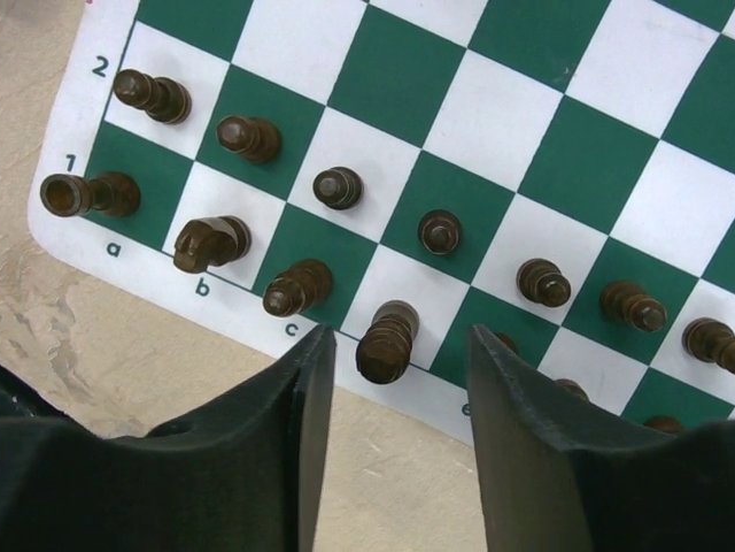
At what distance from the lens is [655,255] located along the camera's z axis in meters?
0.172

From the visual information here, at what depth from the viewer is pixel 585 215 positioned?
0.173 meters

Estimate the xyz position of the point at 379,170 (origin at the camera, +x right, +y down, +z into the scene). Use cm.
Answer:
(0.5, -3.8, 18.0)

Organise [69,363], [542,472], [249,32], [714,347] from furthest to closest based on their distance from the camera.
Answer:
1. [69,363]
2. [249,32]
3. [714,347]
4. [542,472]

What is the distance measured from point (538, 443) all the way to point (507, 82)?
5.46 inches

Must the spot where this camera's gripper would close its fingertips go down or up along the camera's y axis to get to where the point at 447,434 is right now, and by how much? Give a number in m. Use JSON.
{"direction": "down", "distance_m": 0.044}

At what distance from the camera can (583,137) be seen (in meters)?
0.169

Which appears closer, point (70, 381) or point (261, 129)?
point (261, 129)

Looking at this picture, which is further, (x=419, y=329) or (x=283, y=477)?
(x=419, y=329)

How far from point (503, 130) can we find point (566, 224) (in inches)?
1.59

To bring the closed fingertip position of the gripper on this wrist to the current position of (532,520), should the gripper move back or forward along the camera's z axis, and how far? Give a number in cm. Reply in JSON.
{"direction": "back", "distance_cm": 7.8}

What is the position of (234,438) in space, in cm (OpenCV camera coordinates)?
(-1.8, 2.2, 6.7)

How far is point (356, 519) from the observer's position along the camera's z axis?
20.6 centimetres

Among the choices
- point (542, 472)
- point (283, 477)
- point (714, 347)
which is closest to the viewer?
point (542, 472)

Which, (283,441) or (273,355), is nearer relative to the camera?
(283,441)

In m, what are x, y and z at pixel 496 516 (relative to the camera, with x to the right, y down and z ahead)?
(0.026, 0.049, 0.098)

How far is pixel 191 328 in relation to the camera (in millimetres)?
201

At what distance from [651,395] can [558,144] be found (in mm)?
101

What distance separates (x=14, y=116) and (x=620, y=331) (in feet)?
0.789

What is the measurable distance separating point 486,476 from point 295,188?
120 millimetres

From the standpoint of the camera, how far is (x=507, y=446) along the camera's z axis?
0.290 ft

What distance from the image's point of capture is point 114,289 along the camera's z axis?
0.202 m

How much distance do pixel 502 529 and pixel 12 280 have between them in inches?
8.18

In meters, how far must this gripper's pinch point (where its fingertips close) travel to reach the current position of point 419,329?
0.040

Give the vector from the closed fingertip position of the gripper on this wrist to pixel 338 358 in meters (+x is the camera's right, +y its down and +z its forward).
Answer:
(-0.021, 0.014, 0.045)

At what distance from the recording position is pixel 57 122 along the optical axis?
19.3 centimetres

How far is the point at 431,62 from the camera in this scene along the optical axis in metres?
0.172
